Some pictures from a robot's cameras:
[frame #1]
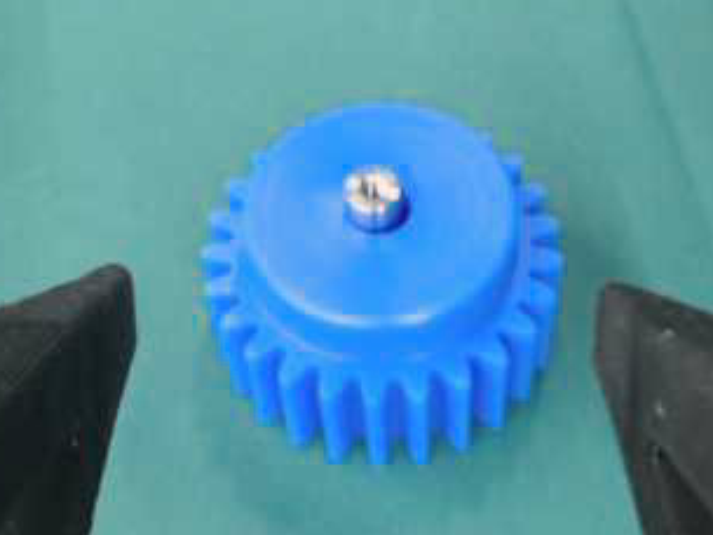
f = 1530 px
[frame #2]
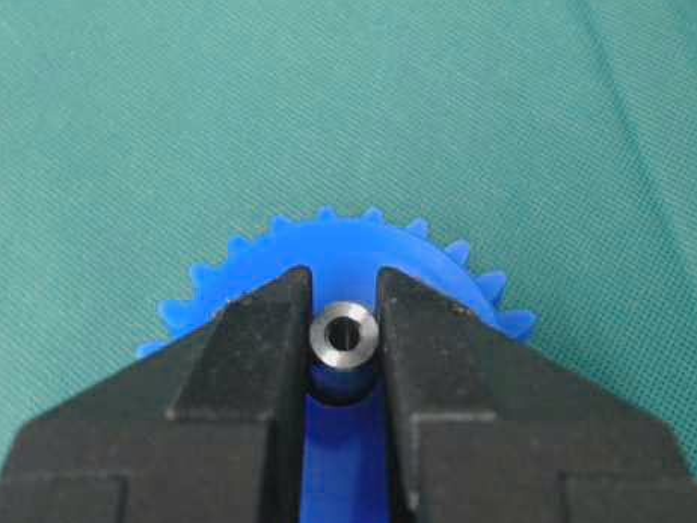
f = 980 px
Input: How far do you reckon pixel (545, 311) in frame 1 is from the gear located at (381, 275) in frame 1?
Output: A straight line from pixel (545, 311) in frame 1 to the gear located at (381, 275) in frame 1 would be 1.5 inches long.
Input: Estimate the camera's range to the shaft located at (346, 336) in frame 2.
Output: The scene depth at the shaft located at (346, 336) in frame 2 is 5.7 inches.
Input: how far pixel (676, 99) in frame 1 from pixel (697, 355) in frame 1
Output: The Euclidean distance from pixel (676, 99) in frame 1 to pixel (697, 355) in frame 1 measures 10.7 inches.
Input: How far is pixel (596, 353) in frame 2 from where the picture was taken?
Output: The distance between the lens and pixel (596, 353) in frame 2 is 8.4 inches.
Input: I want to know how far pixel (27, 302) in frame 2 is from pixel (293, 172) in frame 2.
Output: Pixel (27, 302) in frame 2 and pixel (293, 172) in frame 2 are 2.7 inches apart.
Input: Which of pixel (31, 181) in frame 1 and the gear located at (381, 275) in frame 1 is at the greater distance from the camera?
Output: For pixel (31, 181) in frame 1 versus the gear located at (381, 275) in frame 1, the deeper object is pixel (31, 181) in frame 1.
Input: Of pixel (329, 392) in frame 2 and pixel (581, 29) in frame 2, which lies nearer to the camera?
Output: Of pixel (329, 392) in frame 2 and pixel (581, 29) in frame 2, the lower depth value goes to pixel (329, 392) in frame 2.
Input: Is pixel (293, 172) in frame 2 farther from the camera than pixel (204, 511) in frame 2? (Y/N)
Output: Y
